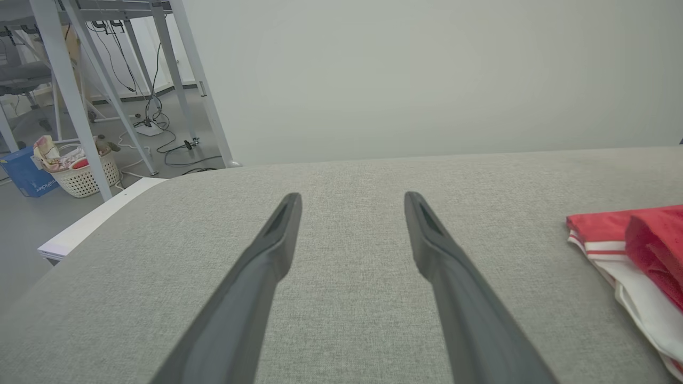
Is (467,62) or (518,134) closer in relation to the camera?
(467,62)

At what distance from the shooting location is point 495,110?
1.867 ft

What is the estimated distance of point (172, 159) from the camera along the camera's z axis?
54.75 inches

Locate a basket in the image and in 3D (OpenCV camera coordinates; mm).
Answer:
[79,170], at (-1109, -53, 1060)

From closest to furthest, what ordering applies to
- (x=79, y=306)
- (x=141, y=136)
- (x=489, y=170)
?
(x=79, y=306)
(x=489, y=170)
(x=141, y=136)

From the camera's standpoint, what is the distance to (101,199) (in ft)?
3.570

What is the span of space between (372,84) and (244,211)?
0.400 metres

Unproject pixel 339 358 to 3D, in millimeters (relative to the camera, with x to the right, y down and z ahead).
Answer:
(-1, 119, 174)

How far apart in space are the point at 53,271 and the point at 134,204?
0.417 ft

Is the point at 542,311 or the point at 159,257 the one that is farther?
the point at 159,257

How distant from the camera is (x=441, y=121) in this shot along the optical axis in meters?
0.595

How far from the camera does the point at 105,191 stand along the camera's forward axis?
932 millimetres

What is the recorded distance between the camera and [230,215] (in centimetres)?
31.5

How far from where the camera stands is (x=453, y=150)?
0.631 m

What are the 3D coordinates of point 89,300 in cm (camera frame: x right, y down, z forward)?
(-23.5, 11.0, 23.2)

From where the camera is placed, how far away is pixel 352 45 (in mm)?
529

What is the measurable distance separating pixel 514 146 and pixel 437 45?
30.7 centimetres

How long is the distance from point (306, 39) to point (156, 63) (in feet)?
9.165
